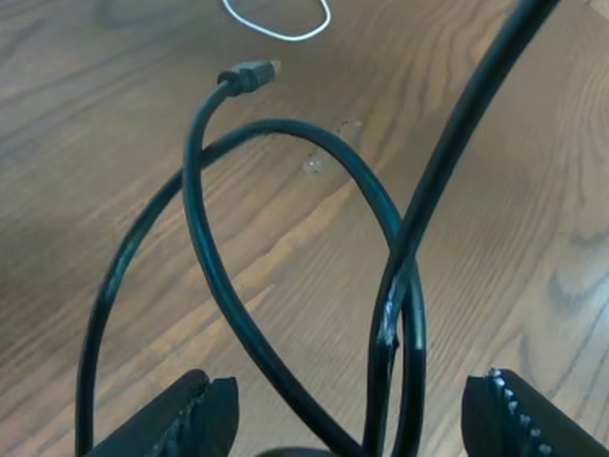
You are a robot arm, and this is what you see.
How far into the scene is the surface at x=4, y=7, counting from the camera (cm)? Format: JSON
Answer: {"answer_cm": 43.9}
How far is the surface at x=4, y=7 to the surface at x=195, y=258 (cm)? Format: JSON
Answer: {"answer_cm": 26.3}
Could you estimate how far the surface at x=542, y=162 is from the camera (cm)? Format: JSON
Answer: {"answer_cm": 53.1}
distance from the surface at x=46, y=273 to the surface at x=542, y=162 (cm)? Format: JSON
Answer: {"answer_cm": 45.9}
the surface at x=508, y=452 vs the surface at x=536, y=255, which is further away
Format: JSON
Answer: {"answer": "surface at x=536, y=255"}
Say whether the surface at x=40, y=26 is located less than 70 cm from the camera that shot this. Format: JSON
Answer: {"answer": true}
Tell me how far it is between the surface at x=40, y=26 and the surface at x=508, y=452. (in cm) Format: JSON
Answer: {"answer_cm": 47.5}
What depth would a depth sensor at the camera report for the surface at x=195, y=258 (cm)? Format: JSON
Answer: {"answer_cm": 38.3}
